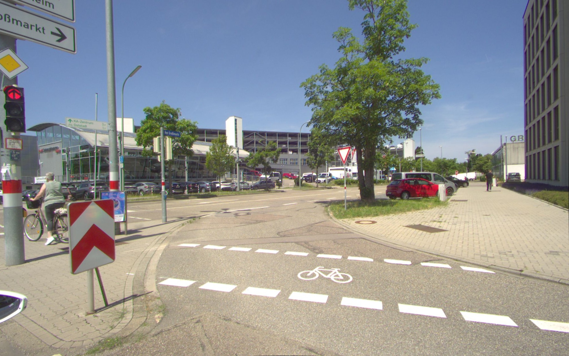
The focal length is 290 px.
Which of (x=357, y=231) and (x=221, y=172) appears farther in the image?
(x=221, y=172)

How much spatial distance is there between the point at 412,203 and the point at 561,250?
864 centimetres

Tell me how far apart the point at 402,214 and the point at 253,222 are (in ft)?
20.3

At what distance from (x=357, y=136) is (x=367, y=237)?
8.61 metres

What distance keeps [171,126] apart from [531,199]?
25037mm

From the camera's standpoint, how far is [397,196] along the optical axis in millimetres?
19303

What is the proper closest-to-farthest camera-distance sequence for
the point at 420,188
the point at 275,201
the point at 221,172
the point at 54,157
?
1. the point at 420,188
2. the point at 275,201
3. the point at 221,172
4. the point at 54,157

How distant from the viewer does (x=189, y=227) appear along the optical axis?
981cm

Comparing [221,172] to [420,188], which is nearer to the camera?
[420,188]

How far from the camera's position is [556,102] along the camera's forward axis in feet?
87.3

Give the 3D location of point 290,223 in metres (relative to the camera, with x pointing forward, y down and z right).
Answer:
(10.69, 1.42, 0.21)

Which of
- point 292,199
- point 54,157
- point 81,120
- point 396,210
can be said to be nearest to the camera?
point 81,120

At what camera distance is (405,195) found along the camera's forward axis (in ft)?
63.1

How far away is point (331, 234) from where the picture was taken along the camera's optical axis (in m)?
8.44

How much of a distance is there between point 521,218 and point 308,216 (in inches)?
301

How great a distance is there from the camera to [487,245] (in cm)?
687

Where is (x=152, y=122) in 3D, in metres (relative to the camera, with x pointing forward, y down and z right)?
(23.59, -4.71, -10.71)

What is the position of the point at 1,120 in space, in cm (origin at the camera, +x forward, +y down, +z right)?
(558, -116, -544)

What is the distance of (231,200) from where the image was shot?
921 inches

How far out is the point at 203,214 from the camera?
1380cm

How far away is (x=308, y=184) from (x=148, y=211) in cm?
3642

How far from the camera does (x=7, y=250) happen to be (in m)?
6.62

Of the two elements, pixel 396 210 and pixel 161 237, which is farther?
pixel 396 210
